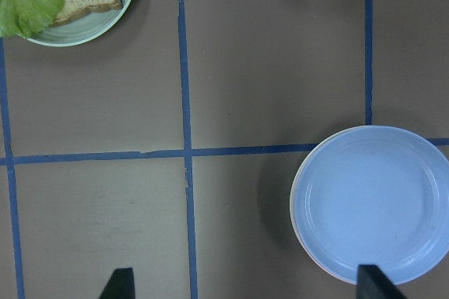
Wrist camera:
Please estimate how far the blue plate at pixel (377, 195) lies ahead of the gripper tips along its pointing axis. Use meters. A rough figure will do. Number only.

0.32

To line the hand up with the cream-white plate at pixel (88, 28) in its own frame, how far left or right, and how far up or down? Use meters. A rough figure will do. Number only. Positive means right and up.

(-0.18, +0.17)

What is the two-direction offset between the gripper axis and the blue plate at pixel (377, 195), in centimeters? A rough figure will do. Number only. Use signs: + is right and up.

(+20, -5)

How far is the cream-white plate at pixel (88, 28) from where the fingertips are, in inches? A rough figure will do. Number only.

16

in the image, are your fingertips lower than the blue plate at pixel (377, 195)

yes

